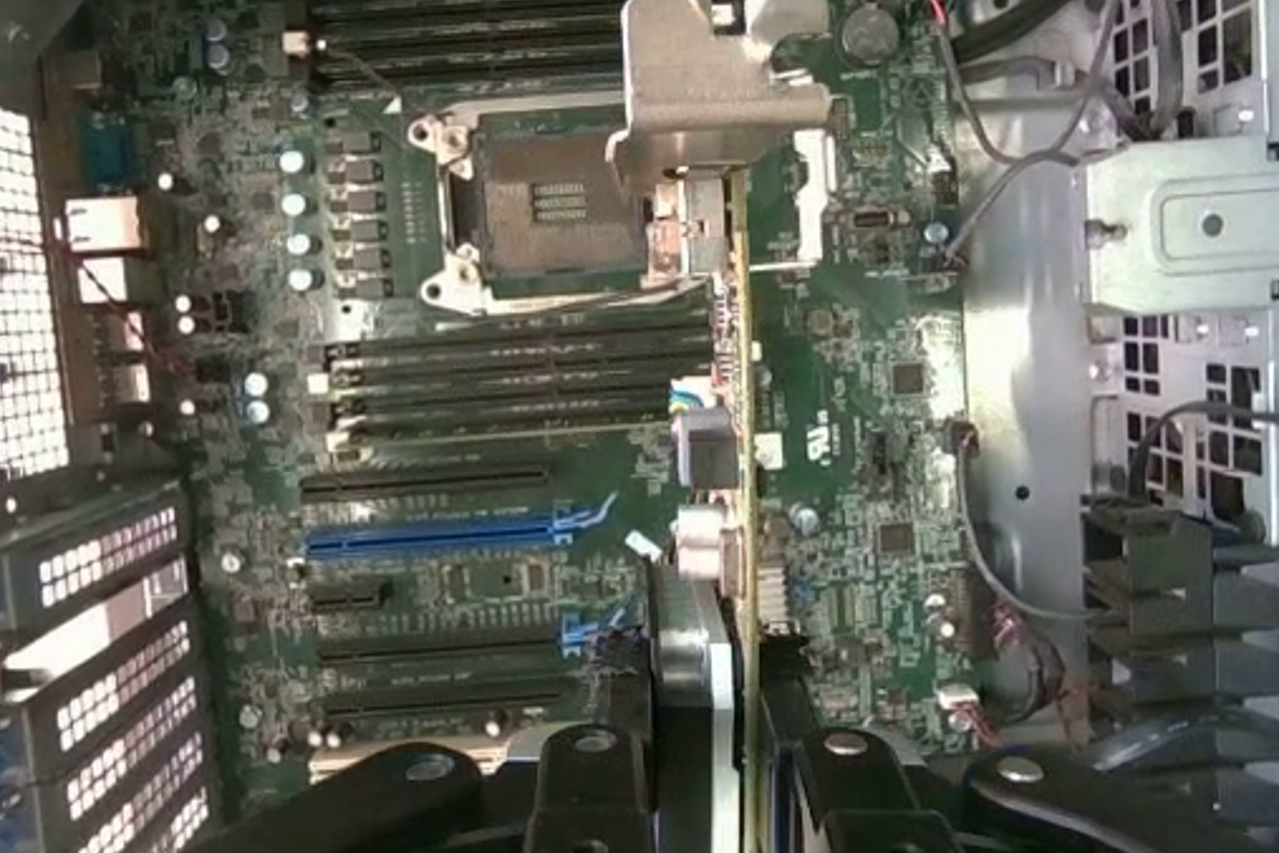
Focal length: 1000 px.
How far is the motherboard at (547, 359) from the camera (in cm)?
36.0
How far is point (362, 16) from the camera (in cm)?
34.6
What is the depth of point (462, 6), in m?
0.35
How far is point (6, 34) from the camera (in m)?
0.28
